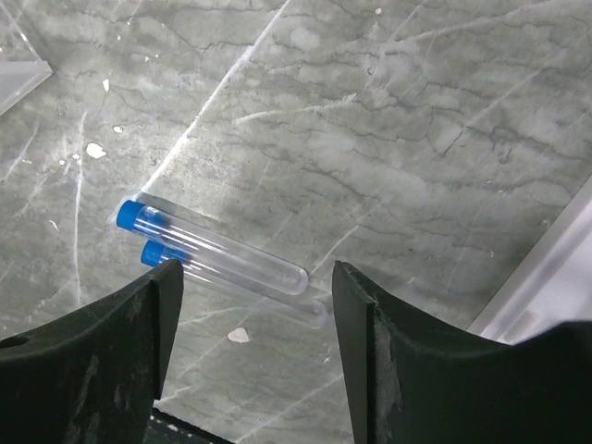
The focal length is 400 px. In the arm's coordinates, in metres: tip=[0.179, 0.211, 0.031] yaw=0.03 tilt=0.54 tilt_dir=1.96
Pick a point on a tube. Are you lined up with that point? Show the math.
Tube: pixel (241, 264)
Where the gripper would land: (271, 244)
Gap right in the picture ≈ -0.013 m
Gap up in the picture ≈ -0.011 m
Picture right, in the arm's axes = (cos(yaw), sin(yaw)) = (cos(0.03), sin(0.03)) = (1.000, 0.030)
Picture up, in the arm's axes = (-sin(yaw), cos(yaw)) = (-0.030, 1.000)
Move = gap right × picture right + gap up × picture up = -0.013 × (1.000, 0.030) + (-0.011) × (-0.030, 1.000) = (-0.013, -0.011) m
Goal = tip + move = (0.179, 0.211) + (-0.013, -0.011) = (0.166, 0.200) m
Distance to move = √((-0.013)² + (-0.011)²) = 0.017 m
Lined up (within 0.02 m)? 0.017 < 0.02, so yes
